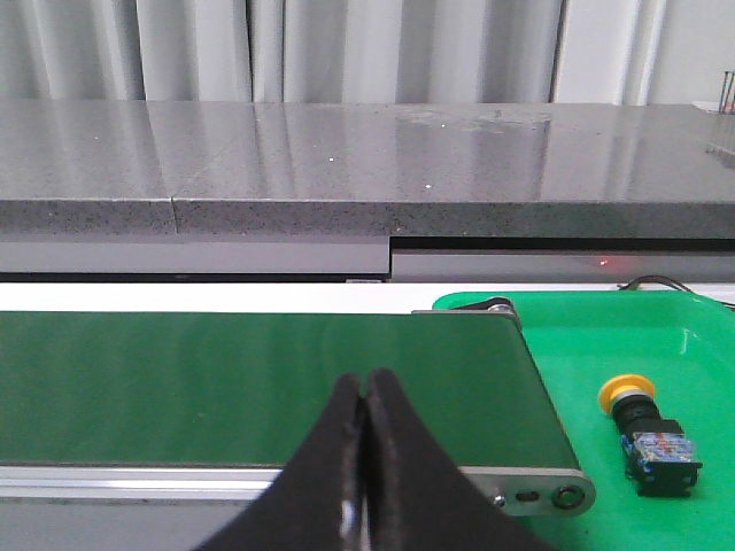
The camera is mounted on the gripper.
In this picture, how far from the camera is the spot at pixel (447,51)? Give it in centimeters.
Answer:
115.7
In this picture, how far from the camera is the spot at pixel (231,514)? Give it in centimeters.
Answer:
29.6
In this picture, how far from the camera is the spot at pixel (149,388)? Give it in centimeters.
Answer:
33.4
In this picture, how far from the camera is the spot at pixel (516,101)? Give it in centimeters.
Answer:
119.1
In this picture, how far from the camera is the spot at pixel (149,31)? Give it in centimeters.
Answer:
111.7
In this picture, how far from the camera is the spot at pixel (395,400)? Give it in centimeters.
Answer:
9.8
